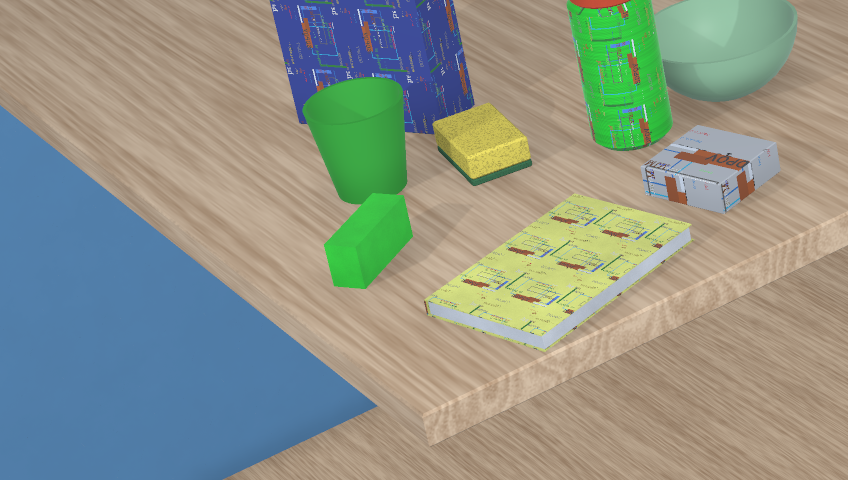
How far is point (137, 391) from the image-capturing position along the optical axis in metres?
3.690

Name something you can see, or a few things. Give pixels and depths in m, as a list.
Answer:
- book (559, 271): 2.308 m
- cup (360, 136): 2.461 m

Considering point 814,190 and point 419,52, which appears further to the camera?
point 419,52

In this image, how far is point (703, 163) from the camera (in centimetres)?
238.9

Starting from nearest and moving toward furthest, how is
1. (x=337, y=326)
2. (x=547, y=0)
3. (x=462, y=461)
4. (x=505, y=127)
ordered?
(x=337, y=326) → (x=505, y=127) → (x=547, y=0) → (x=462, y=461)

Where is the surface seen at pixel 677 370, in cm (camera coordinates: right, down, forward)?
(32.9, 16.9, 381.3)

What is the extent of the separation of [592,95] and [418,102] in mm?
182

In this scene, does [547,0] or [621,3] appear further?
[547,0]

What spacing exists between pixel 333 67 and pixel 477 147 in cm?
19.0

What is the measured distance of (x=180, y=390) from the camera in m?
3.721

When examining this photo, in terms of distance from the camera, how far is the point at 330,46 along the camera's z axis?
8.536 ft

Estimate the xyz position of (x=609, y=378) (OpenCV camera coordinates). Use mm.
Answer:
(242, 181, 3828)

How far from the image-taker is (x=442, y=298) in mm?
2307

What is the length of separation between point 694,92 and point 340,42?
12.56 inches

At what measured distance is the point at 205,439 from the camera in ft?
12.351

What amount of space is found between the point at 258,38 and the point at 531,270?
2.065 ft

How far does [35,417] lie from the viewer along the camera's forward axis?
362.9cm

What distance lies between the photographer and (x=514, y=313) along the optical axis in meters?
2.264
